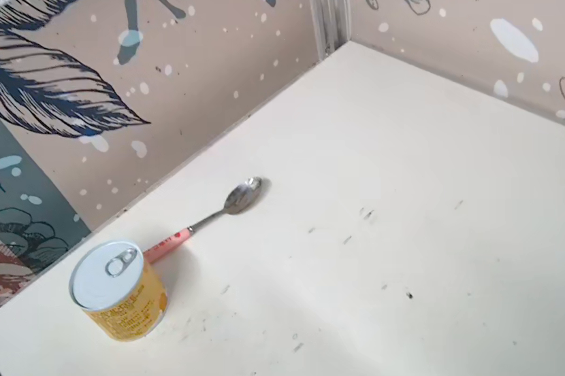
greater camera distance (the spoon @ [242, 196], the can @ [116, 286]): The spoon
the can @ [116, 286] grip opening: 93 mm
